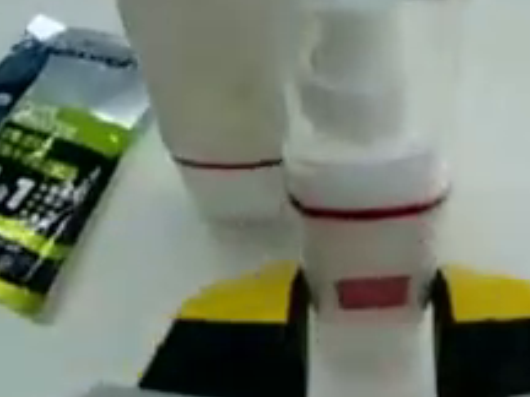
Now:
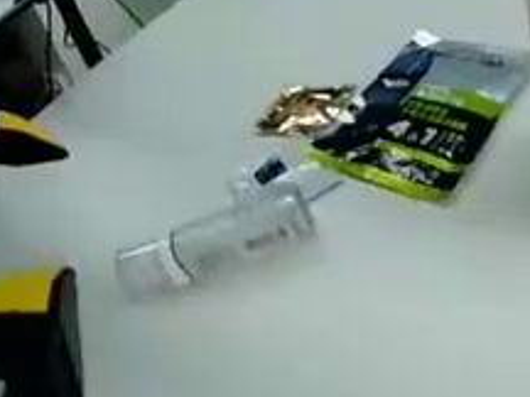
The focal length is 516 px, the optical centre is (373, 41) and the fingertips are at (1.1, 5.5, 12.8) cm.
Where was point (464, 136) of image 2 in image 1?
[71, 190]
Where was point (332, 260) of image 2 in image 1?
out of view
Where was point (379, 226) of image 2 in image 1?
out of view
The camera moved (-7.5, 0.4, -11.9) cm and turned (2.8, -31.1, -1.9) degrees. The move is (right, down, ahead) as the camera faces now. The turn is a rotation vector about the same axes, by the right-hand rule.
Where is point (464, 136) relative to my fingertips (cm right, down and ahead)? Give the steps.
Match in image 1: (71, 190)
Lens distortion: too large to triangulate
Estimated depth ~ 32.3 cm
Right of the camera ~ 5.9 cm
Down from the camera ~ 6.1 cm
From the fingertips = (right, down, depth) - fingertips = (5.9, 6.1, 32.3) - (1.1, 5.5, 12.8) = (4.8, 0.6, 19.5) cm
Is that point where the fingertips would close? no
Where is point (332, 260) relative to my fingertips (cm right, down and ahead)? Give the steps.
Match in image 1: out of view, so can't triangulate
Estimated depth ~ 26.5 cm
Right of the camera ~ -2.3 cm
Down from the camera ~ 12.1 cm
From the fingertips = (right, down, depth) - fingertips = (-2.3, 12.1, 26.5) - (1.1, 5.5, 12.8) = (-3.4, 6.6, 13.7) cm
Is that point where the fingertips would close? no
